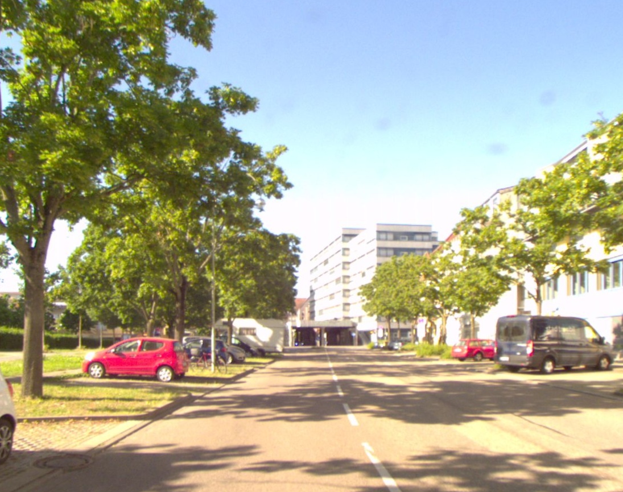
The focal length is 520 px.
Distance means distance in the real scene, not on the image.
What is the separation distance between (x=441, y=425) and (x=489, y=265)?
19524 mm

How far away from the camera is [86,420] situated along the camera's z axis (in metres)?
9.03

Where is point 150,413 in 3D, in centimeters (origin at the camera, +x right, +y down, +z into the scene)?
(-334, 343, 1009)

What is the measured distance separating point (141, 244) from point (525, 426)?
14.4 metres

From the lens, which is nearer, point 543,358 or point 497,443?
point 497,443

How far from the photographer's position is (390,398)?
1340cm

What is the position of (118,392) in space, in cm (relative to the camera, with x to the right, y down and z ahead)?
(-515, 387, 1305)

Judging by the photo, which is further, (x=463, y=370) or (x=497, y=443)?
(x=463, y=370)

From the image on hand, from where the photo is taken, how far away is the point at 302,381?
60.7ft

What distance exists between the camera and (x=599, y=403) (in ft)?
42.0

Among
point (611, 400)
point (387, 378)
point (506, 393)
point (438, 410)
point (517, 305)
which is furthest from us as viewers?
point (517, 305)

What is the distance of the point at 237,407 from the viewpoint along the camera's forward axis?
39.0ft

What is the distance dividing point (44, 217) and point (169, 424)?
530 centimetres

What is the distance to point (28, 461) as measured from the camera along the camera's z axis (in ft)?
21.1

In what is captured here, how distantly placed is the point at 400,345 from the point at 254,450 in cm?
5554

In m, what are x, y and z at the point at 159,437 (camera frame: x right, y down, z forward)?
(-2.61, 3.25, 8.31)

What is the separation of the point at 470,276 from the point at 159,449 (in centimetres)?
3029

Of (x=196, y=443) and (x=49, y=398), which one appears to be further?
(x=49, y=398)

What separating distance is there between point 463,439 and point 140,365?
38.6 feet

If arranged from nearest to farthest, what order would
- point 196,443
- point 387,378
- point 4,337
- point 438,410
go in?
point 196,443
point 438,410
point 387,378
point 4,337

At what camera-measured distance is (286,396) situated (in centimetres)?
1392

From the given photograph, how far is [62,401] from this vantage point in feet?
35.9

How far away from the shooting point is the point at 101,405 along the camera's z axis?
10.8m
